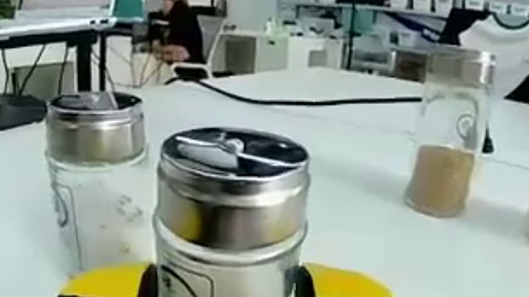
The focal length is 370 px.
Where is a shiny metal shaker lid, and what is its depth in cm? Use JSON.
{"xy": [232, 185], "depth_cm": 8.2}
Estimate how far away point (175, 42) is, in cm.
244.8
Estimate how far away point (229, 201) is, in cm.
8.3
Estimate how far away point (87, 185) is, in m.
0.14
